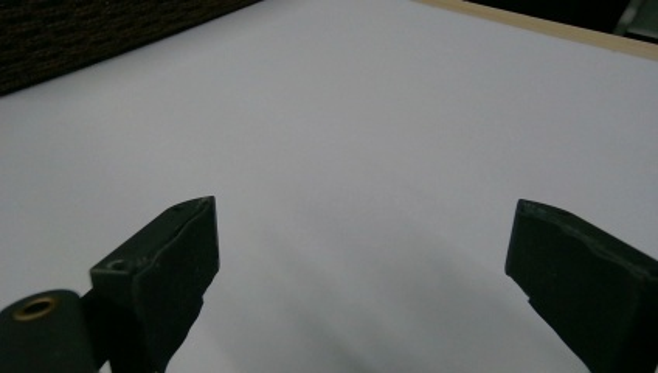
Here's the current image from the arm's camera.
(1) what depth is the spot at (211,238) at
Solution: 3.5in
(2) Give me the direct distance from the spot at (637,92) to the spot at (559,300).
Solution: 11.4in
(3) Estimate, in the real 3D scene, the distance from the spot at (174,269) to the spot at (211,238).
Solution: 0.7in
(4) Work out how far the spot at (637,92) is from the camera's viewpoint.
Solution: 10.5in
